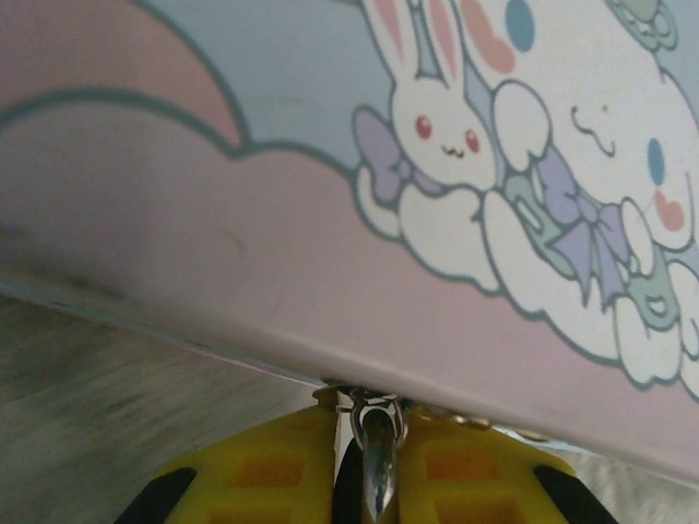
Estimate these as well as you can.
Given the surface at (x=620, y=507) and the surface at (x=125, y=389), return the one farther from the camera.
The surface at (x=620, y=507) is further away.
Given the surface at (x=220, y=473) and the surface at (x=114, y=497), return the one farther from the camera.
The surface at (x=114, y=497) is further away.
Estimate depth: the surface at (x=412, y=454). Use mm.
Close to 69 millimetres.
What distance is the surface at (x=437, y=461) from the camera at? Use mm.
Depth: 67 millimetres.
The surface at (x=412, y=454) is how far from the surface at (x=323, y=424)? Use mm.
It comes to 17 millimetres.
